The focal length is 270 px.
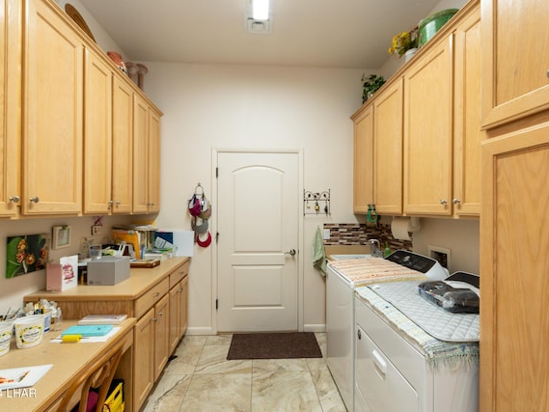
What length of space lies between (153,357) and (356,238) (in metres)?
2.19

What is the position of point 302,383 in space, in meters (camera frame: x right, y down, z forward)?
(0.22, 1.41, 2.11)

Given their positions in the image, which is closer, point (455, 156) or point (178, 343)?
point (455, 156)

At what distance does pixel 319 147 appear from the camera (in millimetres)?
2964

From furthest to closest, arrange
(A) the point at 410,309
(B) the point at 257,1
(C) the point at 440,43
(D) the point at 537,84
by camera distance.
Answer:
(B) the point at 257,1 > (C) the point at 440,43 > (A) the point at 410,309 > (D) the point at 537,84

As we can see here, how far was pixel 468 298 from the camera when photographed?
3.91 ft

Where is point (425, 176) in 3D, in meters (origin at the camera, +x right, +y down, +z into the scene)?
(0.94, -0.19, 1.66)

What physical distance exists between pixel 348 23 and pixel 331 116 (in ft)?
2.95

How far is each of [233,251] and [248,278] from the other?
1.12 feet

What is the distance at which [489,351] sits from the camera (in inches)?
33.4

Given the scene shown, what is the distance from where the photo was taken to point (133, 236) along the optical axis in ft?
7.96

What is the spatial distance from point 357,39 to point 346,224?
182 centimetres

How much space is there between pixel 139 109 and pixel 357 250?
8.36 ft

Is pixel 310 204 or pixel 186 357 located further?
pixel 310 204

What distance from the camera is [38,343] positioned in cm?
126

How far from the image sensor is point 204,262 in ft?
9.45

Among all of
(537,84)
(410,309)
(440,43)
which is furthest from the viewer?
(440,43)

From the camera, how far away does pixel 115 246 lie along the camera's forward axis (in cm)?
229

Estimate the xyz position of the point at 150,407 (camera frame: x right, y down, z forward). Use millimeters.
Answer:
(-862, 1410, 1872)

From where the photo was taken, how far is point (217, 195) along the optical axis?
114 inches

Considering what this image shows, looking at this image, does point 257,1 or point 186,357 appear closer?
point 257,1

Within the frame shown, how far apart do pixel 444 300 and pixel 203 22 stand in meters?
2.63

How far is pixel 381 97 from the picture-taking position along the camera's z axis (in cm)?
226
